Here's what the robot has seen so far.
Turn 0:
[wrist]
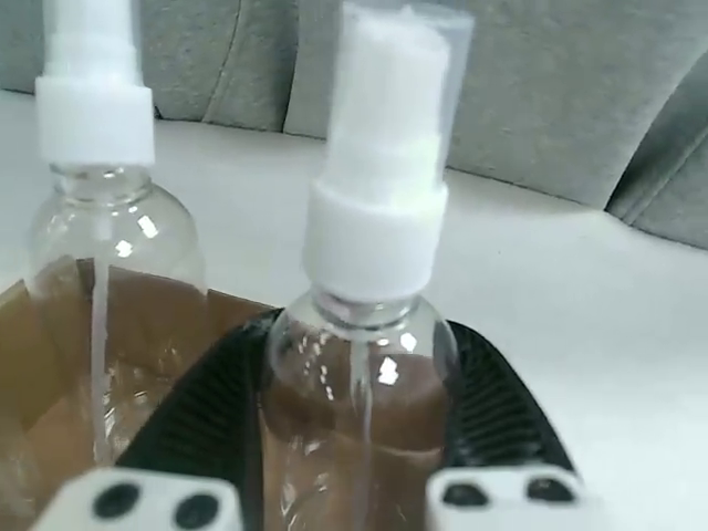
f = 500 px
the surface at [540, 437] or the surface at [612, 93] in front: the surface at [540, 437]
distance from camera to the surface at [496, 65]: 33.3 cm
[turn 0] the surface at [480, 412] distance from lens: 9.2 cm
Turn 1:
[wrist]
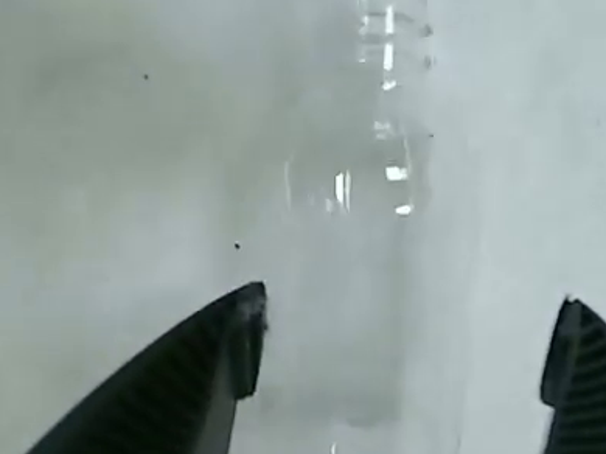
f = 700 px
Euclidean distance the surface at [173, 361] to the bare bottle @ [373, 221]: 6.4 cm
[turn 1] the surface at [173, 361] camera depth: 11.3 cm
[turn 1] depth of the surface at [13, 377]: 17.9 cm
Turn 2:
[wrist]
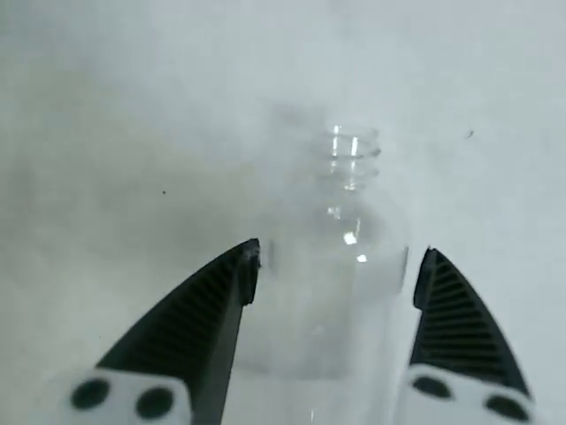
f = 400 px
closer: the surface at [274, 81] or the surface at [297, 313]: the surface at [274, 81]
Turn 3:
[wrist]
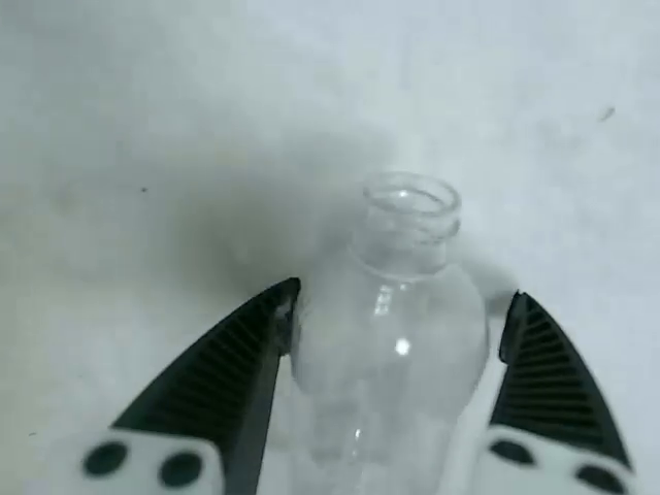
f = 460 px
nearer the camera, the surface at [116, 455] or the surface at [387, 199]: the surface at [116, 455]
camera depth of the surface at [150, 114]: 10.5 cm
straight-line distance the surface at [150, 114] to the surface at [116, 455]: 7.0 cm
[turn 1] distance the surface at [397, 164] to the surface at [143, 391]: 7.7 cm
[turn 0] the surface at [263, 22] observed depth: 35.6 cm
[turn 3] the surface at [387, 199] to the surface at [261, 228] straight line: 3.2 cm
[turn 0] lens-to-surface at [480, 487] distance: 7.5 cm
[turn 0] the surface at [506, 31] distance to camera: 31.6 cm
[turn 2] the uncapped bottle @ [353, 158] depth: 13.3 cm
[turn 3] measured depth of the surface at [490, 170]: 10.7 cm
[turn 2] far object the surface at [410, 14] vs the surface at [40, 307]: the surface at [40, 307]
